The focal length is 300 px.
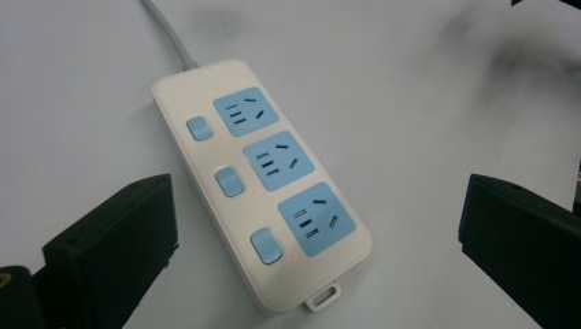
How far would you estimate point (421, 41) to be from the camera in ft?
1.04

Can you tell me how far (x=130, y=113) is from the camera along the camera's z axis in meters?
0.22

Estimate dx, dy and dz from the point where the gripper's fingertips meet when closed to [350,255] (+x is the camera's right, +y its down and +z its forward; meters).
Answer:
(0.022, 0.041, 0.046)

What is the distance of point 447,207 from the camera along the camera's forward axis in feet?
0.71

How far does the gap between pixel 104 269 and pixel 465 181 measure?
0.24m

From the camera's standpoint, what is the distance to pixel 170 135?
19.2 centimetres

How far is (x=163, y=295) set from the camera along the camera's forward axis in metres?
0.16

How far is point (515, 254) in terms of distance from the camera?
70mm

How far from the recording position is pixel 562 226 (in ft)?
0.20

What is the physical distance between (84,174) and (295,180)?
13.5cm

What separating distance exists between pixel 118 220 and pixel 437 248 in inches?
7.77

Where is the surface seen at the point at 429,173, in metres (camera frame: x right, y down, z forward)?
(0.108, 0.007, 0.231)

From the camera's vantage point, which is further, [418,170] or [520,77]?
[520,77]

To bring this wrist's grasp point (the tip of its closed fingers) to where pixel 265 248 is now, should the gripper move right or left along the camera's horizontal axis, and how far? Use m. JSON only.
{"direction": "left", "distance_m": 0.023}

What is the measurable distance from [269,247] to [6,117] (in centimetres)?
20.1

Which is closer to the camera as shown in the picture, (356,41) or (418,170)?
(418,170)

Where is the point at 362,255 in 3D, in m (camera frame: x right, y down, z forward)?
(0.039, 0.049, 0.160)

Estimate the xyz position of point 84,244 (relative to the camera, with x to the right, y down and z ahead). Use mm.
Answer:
(-40, 16, 57)

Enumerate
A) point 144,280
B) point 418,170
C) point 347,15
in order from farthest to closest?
point 347,15
point 418,170
point 144,280

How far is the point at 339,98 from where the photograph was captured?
0.26m

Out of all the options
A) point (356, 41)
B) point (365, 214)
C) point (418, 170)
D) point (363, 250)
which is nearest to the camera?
point (363, 250)

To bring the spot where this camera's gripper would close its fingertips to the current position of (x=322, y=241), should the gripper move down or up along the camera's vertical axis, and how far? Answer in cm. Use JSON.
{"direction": "down", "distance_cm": 3.4}

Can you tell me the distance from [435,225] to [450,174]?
49 mm

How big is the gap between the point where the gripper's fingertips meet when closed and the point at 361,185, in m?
0.11

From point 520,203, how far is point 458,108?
0.772 feet

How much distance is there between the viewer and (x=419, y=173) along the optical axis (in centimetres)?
23.0

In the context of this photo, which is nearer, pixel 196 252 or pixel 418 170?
pixel 196 252
